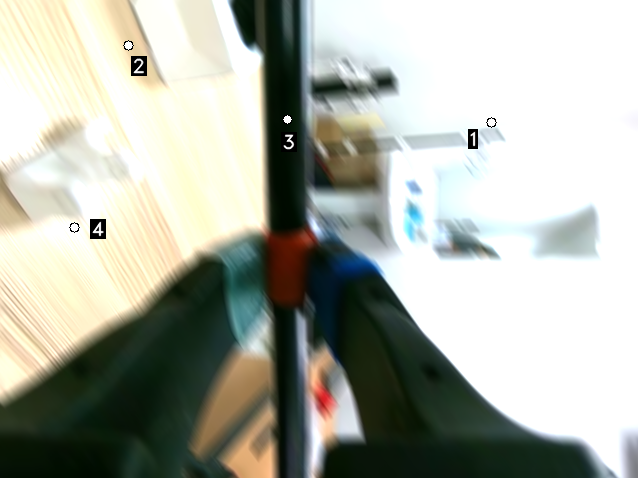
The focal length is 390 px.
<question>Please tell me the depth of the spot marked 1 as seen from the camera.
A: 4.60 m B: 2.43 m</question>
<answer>B</answer>
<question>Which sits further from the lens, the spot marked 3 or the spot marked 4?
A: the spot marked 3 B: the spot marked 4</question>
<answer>B</answer>
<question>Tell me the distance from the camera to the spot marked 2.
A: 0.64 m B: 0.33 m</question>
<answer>B</answer>
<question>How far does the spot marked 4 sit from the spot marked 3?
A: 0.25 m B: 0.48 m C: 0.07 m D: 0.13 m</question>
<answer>A</answer>
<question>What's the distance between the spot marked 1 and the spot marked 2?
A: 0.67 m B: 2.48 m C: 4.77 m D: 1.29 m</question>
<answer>B</answer>
